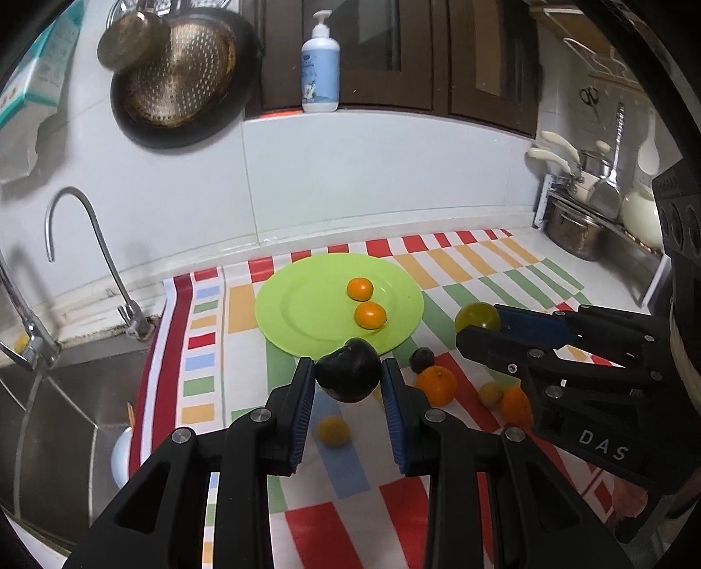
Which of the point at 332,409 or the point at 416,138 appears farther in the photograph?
the point at 416,138

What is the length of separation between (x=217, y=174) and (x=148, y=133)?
13.1 centimetres

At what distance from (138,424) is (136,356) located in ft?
0.445

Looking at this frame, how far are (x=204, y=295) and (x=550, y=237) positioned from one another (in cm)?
81.6

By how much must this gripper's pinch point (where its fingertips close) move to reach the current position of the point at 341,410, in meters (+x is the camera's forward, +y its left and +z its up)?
(0.109, 0.005, -0.073)

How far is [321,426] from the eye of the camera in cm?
20.7

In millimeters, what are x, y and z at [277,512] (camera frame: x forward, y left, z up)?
(159, 56, -172)

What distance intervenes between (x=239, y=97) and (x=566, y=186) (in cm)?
78.5

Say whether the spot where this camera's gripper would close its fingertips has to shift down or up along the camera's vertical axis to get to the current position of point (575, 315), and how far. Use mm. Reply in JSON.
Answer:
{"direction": "up", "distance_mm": 25}

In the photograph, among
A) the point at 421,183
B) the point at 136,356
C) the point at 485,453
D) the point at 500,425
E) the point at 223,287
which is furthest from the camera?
the point at 421,183

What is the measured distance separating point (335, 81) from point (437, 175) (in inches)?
10.18

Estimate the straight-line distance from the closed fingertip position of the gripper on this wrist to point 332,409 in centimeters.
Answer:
13.2

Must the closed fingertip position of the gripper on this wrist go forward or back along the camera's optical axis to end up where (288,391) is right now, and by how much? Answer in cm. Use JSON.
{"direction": "back", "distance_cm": 4.0}

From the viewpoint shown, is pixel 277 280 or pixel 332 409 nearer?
pixel 332 409

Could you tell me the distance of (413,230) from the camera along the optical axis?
1.632ft

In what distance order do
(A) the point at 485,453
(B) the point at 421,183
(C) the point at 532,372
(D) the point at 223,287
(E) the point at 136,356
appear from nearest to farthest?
(A) the point at 485,453 → (C) the point at 532,372 → (E) the point at 136,356 → (D) the point at 223,287 → (B) the point at 421,183

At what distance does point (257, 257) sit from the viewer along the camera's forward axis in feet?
1.389

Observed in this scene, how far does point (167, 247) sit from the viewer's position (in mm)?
369

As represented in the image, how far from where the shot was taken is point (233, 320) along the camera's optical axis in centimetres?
34.1

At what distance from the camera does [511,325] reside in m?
0.135

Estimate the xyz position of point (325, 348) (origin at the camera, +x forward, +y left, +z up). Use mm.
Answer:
(289, 24, -55)

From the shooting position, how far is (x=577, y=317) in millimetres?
107

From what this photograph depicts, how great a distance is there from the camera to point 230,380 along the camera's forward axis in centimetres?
26.5

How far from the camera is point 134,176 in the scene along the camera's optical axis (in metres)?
0.279

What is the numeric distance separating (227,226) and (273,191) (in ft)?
0.302

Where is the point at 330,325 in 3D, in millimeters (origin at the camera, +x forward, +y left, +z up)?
(326, 21, -34)
